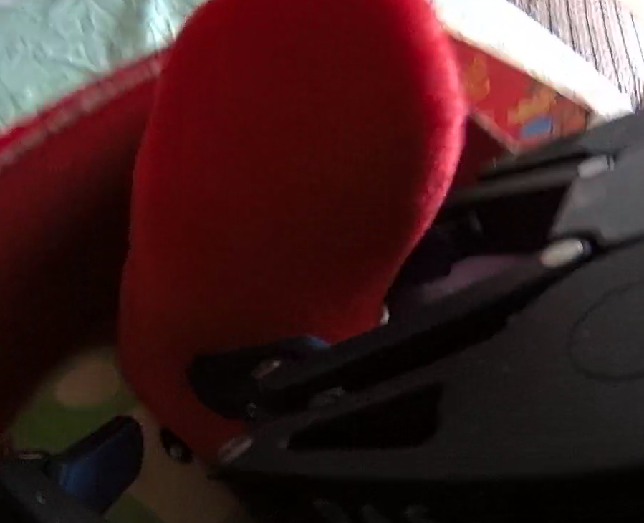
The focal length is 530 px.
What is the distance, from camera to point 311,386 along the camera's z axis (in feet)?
0.26

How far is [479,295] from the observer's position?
0.256 feet

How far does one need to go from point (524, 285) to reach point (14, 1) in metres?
0.45

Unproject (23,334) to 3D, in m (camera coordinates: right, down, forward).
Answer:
(-0.106, 0.025, 0.168)

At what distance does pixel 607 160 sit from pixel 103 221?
0.505ft

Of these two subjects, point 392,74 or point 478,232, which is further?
point 478,232

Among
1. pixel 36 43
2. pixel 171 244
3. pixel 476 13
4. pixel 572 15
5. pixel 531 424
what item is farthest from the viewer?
pixel 572 15

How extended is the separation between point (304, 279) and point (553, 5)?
3.227 feet

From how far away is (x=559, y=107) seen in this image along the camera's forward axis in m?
0.24

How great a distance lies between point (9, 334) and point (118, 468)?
82 mm

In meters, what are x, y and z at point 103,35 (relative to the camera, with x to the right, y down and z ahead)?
(-0.156, -0.165, 0.337)

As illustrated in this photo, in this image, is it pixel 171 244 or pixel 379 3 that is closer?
pixel 379 3

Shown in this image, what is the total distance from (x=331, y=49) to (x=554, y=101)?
0.630 ft

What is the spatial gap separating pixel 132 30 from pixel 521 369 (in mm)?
372

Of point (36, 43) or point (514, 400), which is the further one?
point (36, 43)

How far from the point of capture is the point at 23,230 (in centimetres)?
14.0

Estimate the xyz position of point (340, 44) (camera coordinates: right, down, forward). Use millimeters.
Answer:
(3, -39, 91)

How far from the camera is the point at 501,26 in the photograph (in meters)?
0.47

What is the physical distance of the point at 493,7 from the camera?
0.49 metres

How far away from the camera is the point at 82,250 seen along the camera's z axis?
0.562 feet

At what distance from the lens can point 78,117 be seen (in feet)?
0.44

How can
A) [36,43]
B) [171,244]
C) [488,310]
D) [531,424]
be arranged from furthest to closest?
[36,43], [171,244], [488,310], [531,424]

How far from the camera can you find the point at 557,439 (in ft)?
0.16
